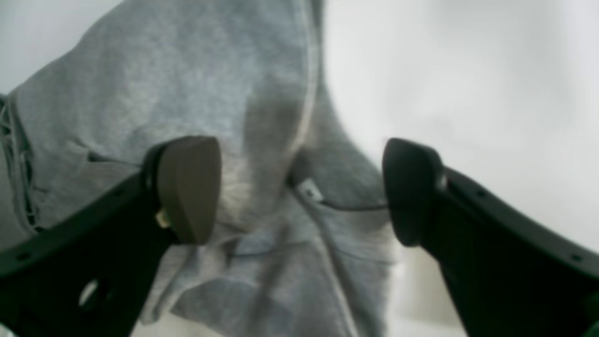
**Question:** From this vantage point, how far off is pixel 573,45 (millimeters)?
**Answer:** 99 mm

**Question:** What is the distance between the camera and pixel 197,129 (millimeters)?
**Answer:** 122 mm

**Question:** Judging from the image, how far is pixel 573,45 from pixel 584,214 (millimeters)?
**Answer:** 68 mm

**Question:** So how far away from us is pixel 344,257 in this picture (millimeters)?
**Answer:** 110 mm

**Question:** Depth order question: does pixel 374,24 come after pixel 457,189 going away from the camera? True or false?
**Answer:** true

